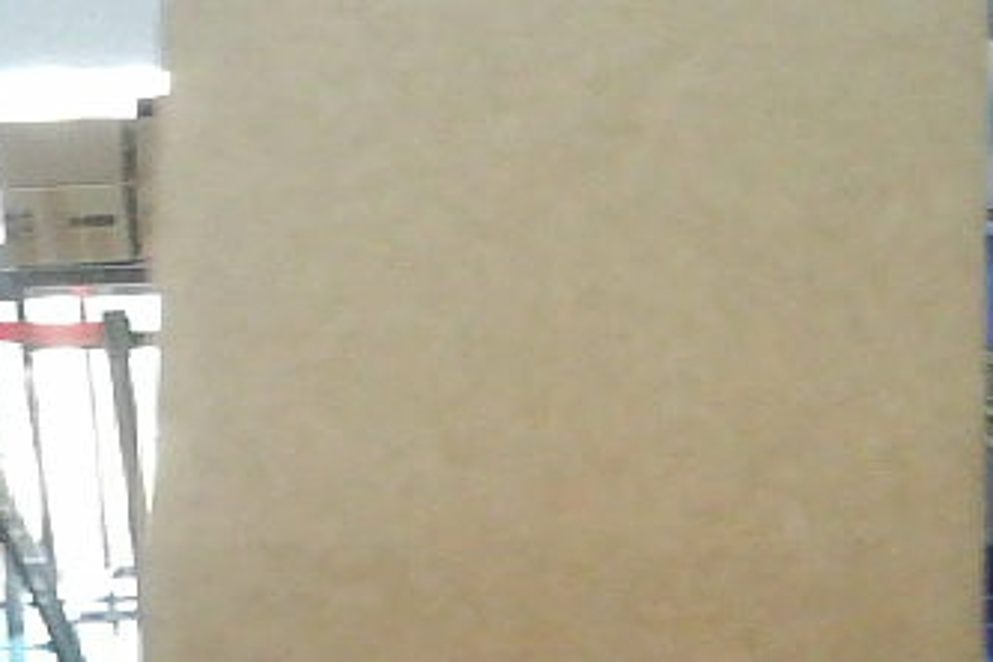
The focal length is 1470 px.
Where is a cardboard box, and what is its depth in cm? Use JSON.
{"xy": [565, 427], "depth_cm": 8.0}
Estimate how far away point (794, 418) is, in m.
0.080
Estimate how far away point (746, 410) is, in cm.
8.0
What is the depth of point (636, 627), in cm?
7.9
